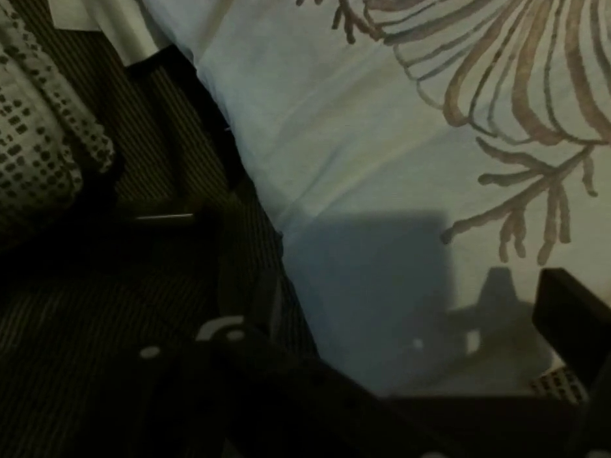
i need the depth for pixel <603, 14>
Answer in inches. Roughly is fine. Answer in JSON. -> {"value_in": 7}
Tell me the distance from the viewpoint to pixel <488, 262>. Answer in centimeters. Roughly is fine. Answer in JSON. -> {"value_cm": 19}
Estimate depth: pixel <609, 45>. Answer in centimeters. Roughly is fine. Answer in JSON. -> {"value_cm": 19}
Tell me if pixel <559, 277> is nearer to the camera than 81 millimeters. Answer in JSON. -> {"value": false}
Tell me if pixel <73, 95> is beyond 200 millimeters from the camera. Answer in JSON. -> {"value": true}
